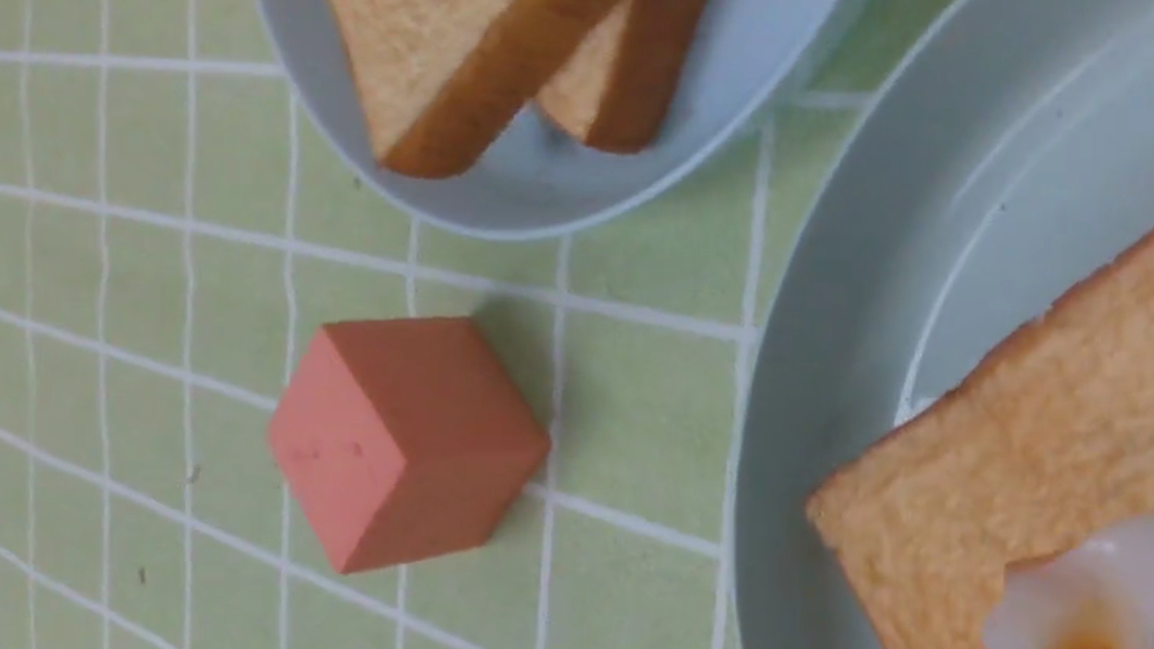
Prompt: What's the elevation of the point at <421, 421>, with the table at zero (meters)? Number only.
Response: 0.028

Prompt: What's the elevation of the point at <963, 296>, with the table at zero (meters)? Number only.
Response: 0.000

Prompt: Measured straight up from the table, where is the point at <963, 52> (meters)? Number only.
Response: 0.015

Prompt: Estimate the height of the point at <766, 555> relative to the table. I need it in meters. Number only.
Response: 0.018

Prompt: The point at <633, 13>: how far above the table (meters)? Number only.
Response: 0.017

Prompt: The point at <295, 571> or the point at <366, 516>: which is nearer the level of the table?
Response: point at <295, 571>

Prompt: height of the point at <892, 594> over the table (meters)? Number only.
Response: 0.019

